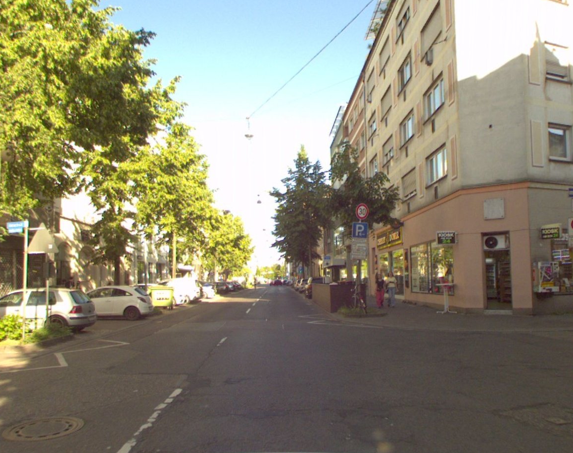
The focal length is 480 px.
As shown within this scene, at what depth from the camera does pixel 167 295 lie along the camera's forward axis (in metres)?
26.3

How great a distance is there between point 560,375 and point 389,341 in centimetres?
456

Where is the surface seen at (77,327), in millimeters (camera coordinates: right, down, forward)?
(-6192, 2945, 13782)

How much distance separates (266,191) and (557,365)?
40390 mm

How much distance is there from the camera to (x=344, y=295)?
21763 mm

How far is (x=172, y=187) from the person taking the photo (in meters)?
22.4

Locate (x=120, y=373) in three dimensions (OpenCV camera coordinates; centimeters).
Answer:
(-284, 249, 794)

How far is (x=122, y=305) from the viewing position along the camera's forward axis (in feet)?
63.5

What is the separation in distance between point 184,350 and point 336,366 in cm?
403

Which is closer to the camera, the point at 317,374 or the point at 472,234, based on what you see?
the point at 317,374

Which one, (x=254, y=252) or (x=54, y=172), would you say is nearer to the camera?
(x=54, y=172)

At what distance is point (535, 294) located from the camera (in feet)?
53.7

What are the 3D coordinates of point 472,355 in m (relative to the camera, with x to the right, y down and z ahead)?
(3.65, 2.51, 9.38)

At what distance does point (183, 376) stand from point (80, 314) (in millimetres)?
7613

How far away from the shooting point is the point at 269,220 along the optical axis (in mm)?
48761

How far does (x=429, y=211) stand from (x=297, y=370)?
49.2ft

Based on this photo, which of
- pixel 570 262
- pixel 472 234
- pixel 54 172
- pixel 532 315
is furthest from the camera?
pixel 570 262

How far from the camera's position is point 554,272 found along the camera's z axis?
16.4 m

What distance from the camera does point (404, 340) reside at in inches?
463

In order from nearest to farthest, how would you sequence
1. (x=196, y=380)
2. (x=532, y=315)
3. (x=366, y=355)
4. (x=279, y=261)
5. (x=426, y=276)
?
(x=196, y=380), (x=366, y=355), (x=532, y=315), (x=426, y=276), (x=279, y=261)

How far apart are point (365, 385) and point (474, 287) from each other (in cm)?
1155

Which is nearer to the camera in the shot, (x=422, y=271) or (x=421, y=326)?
(x=421, y=326)

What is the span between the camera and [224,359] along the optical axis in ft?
30.7
